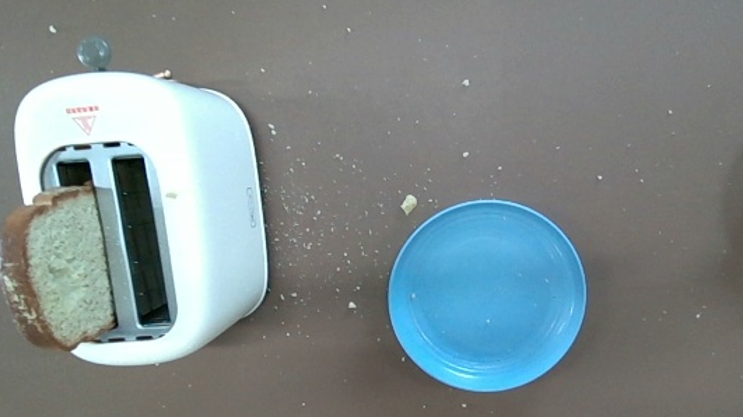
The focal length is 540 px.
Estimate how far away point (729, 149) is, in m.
0.536
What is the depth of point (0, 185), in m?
0.554
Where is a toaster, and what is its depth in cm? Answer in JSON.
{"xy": [163, 147], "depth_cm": 38.7}
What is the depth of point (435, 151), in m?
0.542
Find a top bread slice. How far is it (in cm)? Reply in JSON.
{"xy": [51, 251], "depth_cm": 35.1}
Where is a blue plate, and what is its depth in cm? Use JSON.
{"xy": [487, 283], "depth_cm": 55.7}
